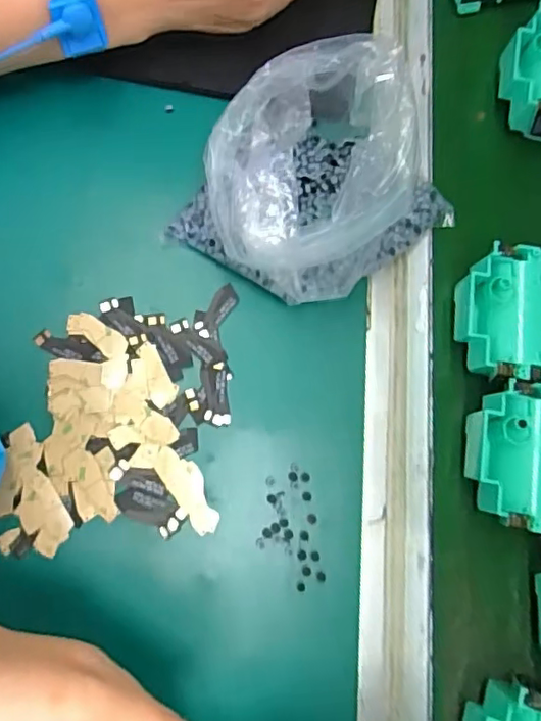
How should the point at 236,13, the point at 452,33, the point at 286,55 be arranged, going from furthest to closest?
the point at 452,33 → the point at 236,13 → the point at 286,55

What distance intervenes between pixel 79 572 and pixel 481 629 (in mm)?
216

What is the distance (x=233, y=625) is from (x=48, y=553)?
106mm

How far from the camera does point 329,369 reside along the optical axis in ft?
1.16

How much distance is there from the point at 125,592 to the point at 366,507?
0.14m

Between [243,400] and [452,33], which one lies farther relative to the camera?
[452,33]

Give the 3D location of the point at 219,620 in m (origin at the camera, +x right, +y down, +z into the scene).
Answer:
(-0.030, 0.136, 0.327)

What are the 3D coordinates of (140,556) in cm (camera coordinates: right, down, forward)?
(-7.2, 10.4, 32.2)

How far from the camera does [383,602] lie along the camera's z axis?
1.110ft

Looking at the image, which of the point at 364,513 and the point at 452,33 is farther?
the point at 452,33

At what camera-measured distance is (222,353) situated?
1.126 feet

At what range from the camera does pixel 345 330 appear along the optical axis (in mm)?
358

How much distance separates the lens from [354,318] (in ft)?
1.18

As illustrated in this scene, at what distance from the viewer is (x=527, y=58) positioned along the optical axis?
37.8cm

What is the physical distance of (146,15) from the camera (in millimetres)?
316

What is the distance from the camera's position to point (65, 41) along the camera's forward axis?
299 mm

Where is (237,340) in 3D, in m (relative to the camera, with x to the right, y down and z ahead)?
(-0.022, -0.013, 0.347)

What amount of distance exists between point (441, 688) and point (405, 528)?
0.263ft

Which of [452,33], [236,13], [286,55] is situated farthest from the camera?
[452,33]

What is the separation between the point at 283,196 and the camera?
32.6 centimetres

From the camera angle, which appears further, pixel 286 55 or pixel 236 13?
pixel 236 13

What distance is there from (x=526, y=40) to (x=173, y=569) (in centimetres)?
38.3

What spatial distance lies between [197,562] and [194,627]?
0.03m
